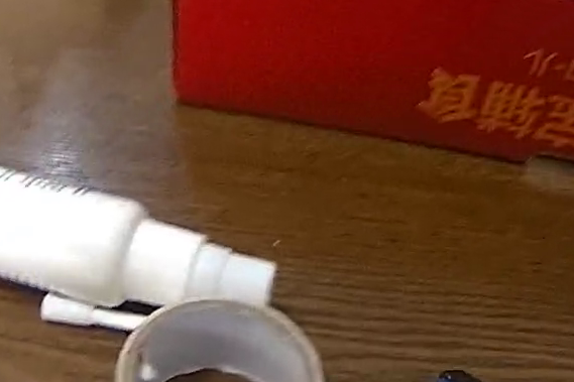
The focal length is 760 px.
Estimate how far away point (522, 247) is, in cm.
22.2
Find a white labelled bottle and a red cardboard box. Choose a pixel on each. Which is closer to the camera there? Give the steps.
White labelled bottle: pixel (54, 236), depth ≈ 18.5 cm
Red cardboard box: pixel (296, 27), depth ≈ 23.7 cm
Depths: 18.5 < 23.7
Closer: white labelled bottle
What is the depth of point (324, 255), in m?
0.218
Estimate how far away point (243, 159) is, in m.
0.249
